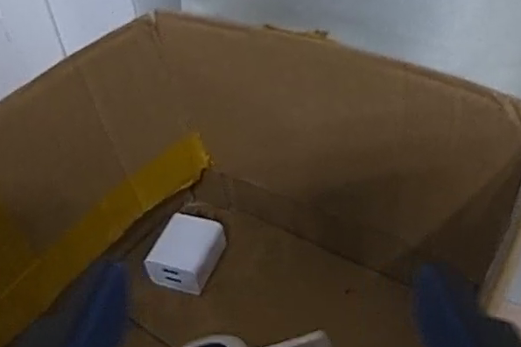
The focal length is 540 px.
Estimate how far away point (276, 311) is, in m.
0.32
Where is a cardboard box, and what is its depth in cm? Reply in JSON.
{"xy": [344, 166], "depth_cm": 29.4}
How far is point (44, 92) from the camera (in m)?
0.28
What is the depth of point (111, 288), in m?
0.10
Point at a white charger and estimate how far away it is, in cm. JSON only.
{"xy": [183, 258], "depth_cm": 33.2}
